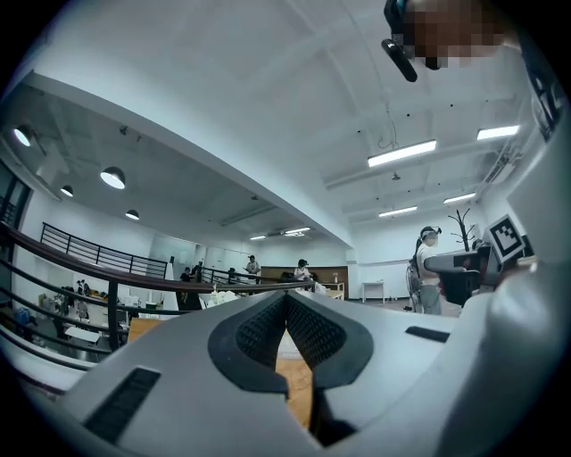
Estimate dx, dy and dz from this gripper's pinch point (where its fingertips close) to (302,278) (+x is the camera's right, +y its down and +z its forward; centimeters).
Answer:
(48.7, 132.9, 325.5)

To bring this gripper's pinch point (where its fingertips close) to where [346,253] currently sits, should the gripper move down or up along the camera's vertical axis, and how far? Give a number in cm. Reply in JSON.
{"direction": "down", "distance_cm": 108.2}

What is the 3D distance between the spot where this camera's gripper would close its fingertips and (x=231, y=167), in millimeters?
1500

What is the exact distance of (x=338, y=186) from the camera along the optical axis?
11.442ft

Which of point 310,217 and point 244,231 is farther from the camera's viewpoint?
point 244,231

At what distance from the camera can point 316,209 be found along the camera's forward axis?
282.0cm

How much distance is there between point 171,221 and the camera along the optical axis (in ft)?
15.403

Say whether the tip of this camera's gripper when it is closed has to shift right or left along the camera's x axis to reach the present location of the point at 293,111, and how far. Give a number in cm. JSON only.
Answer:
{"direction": "right", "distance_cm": 18.8}

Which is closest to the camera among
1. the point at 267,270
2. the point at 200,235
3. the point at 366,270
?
the point at 366,270

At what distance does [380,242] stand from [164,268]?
8.925 metres

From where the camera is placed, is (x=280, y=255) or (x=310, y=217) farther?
(x=280, y=255)

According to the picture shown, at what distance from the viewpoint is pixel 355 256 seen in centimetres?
494.0

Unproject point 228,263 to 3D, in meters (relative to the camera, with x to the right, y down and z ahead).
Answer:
(-2.671, 1.875, 6.296)

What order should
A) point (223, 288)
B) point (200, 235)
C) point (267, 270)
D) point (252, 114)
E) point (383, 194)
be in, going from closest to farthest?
1. point (223, 288)
2. point (252, 114)
3. point (383, 194)
4. point (200, 235)
5. point (267, 270)

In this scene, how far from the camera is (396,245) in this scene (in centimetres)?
415.6

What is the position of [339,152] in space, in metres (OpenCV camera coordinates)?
(1.266, -1.655, 2.688)

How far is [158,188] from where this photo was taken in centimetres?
372.3

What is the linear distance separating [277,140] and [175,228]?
539.8cm

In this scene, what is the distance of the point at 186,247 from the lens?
553.4 centimetres

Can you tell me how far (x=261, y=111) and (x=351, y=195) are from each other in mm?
3387

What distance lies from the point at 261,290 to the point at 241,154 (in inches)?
61.30

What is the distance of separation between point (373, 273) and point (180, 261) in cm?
814.3

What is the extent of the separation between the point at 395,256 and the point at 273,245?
215.66 inches

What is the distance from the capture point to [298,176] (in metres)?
2.475

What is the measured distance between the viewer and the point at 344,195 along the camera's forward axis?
12.967ft

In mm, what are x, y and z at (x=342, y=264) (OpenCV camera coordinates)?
(2404, 1579, 5130)

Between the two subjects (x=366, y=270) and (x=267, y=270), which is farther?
(x=267, y=270)
